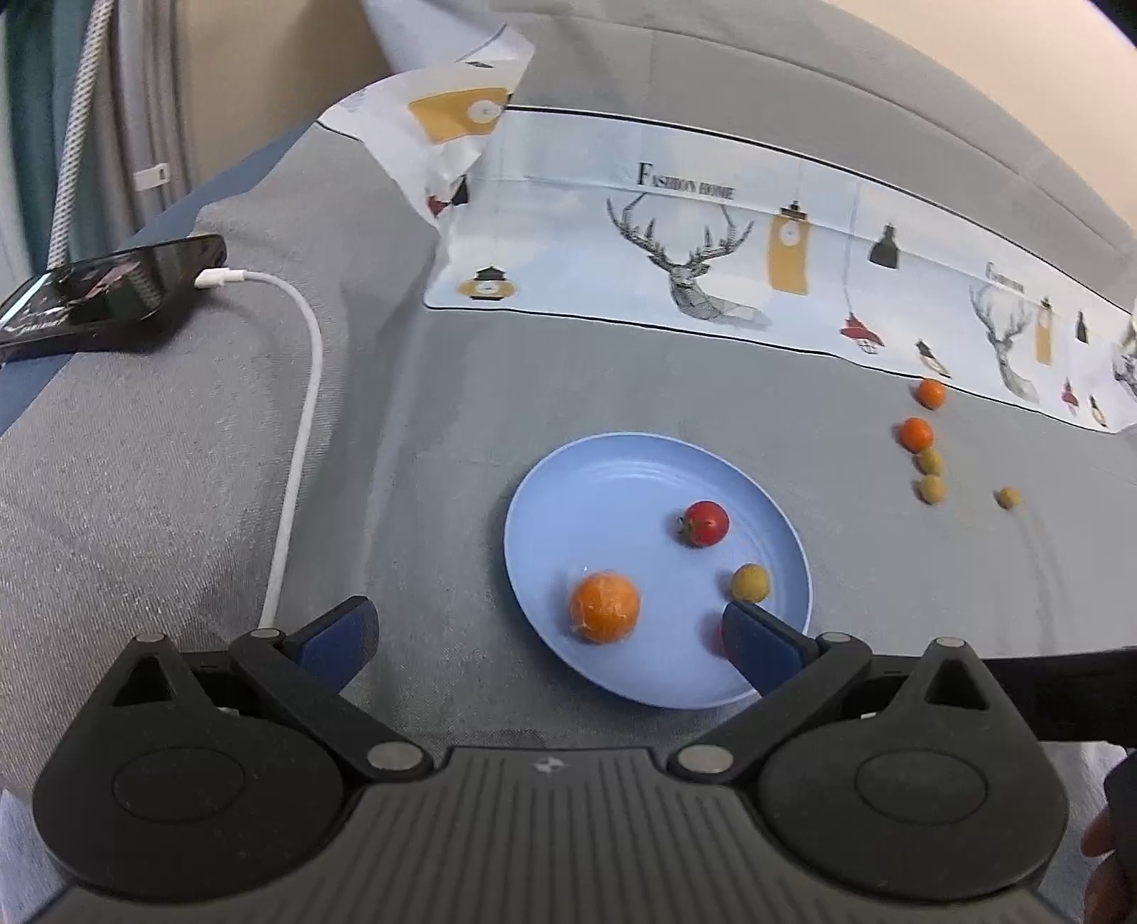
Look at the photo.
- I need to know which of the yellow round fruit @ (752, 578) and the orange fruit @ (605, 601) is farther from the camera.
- Looks like the yellow round fruit.
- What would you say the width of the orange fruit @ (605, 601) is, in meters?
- roughly 0.037 m
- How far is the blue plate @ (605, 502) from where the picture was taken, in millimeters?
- Maybe 348 mm.
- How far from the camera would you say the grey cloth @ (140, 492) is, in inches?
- That's 5.2 in.
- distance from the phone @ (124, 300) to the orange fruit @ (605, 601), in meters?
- The distance is about 0.271 m.
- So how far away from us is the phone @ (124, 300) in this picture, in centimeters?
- It's 15.4 cm away.
